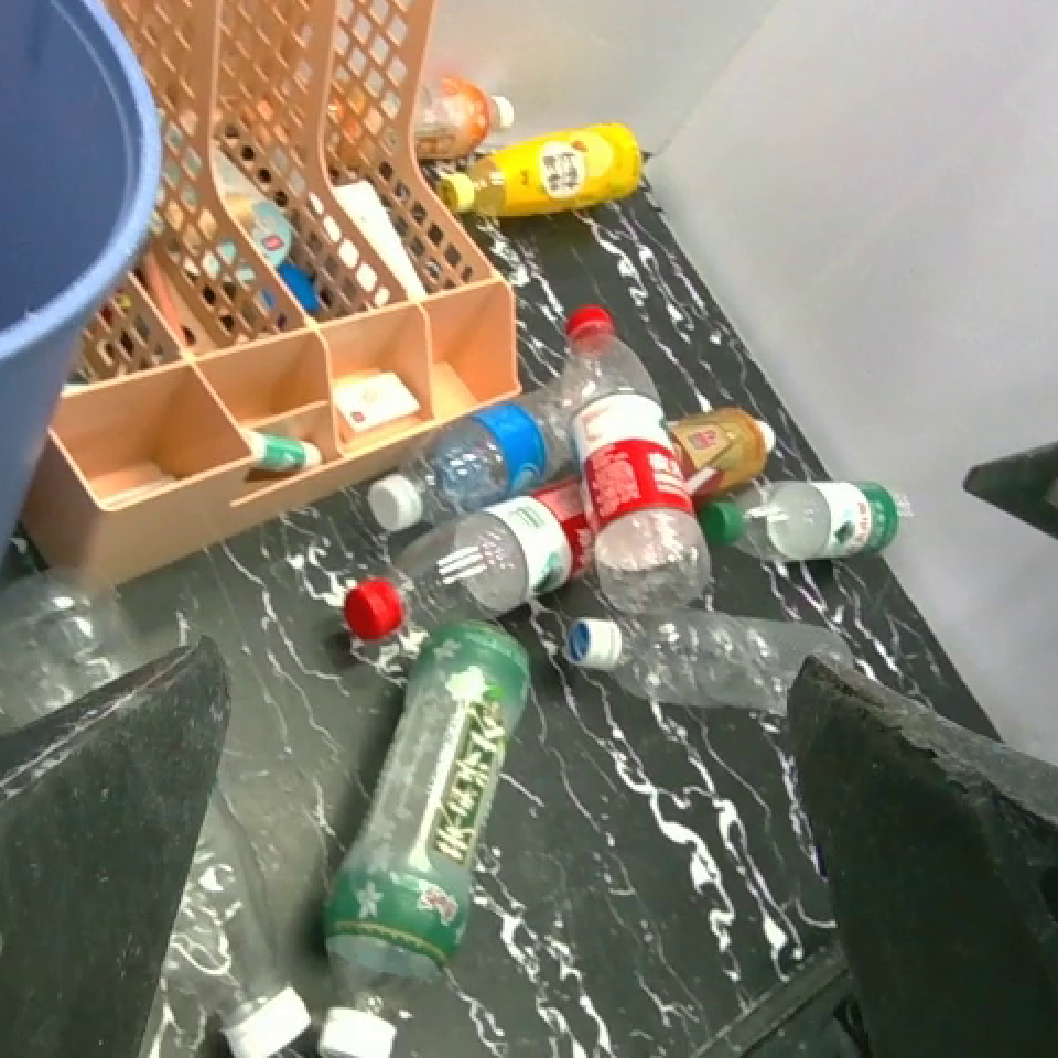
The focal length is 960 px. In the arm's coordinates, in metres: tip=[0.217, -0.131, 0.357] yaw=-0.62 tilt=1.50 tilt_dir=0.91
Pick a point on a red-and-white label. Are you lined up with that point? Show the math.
Red-and-white label: pixel (624, 446)
Where the gripper would land if lowered vertically: (80, 995)
Error right in the image ≈ 0.209 m
Error up in the image ≈ 0.301 m
Image right, in the arm's axes = (cos(yaw), sin(yaw)) = (cos(-0.62), sin(-0.62)) = (0.814, -0.581)
Image up, in the arm's axes = (-sin(yaw), cos(yaw)) = (0.581, 0.814)
Move = error right × image right + error up × image up = 0.209 × (0.814, -0.581) + 0.301 × (0.581, 0.814) = (0.345, 0.124) m
Target = tip + move = (0.217, -0.131) + (0.345, 0.124) = (0.562, -0.007) m
Distance to move = √(0.345² + 0.124²) = 0.367 m
Lined up (within 0.02 m)? 0.367 ≥ 0.02, so no
